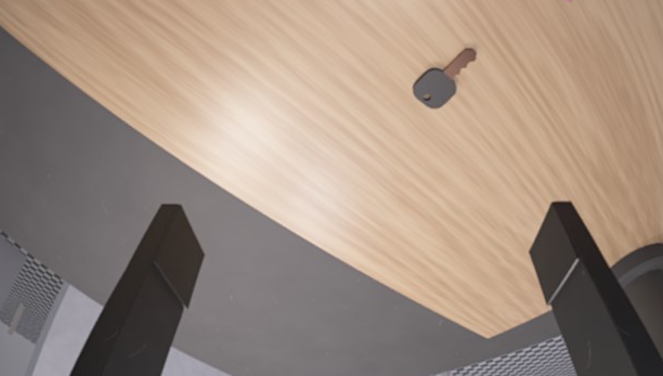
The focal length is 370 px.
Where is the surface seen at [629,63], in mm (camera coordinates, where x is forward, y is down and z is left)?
(158, -75, -171)

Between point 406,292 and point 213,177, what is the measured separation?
0.637ft

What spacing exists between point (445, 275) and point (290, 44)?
8.87 inches

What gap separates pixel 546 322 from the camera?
360mm

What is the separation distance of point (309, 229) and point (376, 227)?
4.9 centimetres

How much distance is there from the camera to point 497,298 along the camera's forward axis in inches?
12.77

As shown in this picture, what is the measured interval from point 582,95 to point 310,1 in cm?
16.1

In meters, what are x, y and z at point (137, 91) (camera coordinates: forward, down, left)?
(0.203, -0.058, 0.120)

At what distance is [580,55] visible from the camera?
162 millimetres

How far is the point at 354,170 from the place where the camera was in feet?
0.761

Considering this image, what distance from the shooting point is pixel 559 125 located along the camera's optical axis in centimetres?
19.4

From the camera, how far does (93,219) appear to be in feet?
0.953

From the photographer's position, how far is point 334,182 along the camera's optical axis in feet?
0.787

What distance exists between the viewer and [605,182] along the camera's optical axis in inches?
8.60
